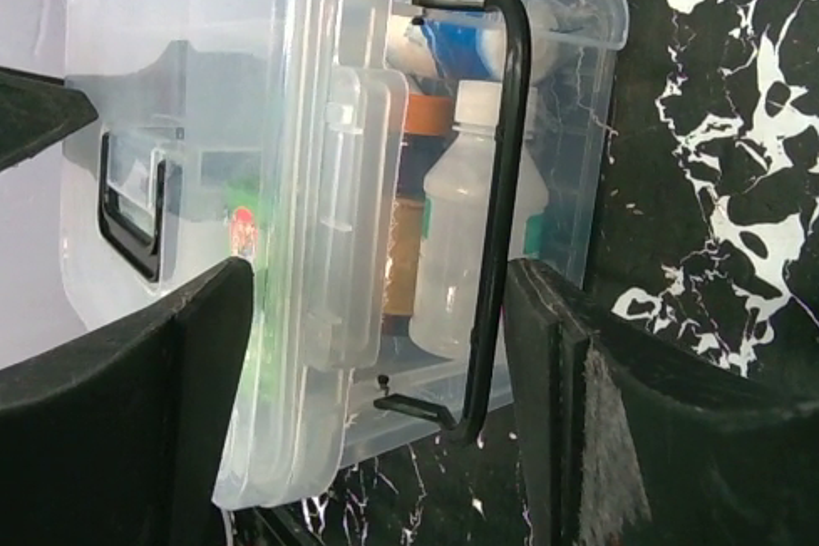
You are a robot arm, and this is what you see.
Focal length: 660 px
The forward distance from the fingertips along the gripper's pointing direction to the black handle near (521,56) is 3.3 centimetres.
The scene depth at the white bottle is 16.8 centimetres.
Centering the tool tip on the black handle near (521,56) calls for a sideways translation of 3.2 centimetres right.
